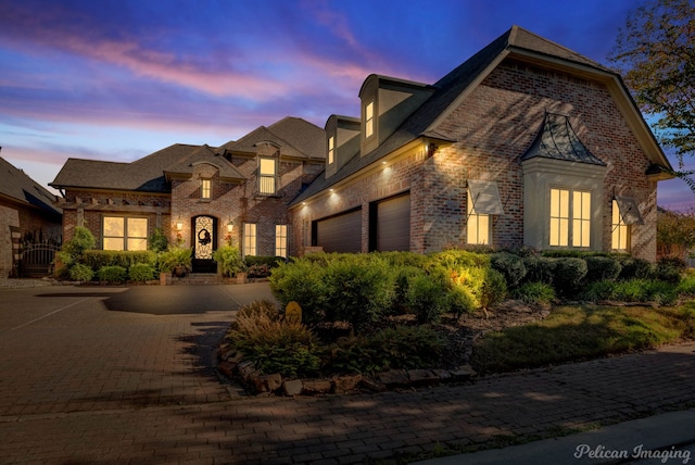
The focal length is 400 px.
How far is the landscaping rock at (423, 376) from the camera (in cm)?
497.7
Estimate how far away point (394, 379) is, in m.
4.865
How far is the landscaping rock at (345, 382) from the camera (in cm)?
471.1
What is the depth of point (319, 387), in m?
4.605
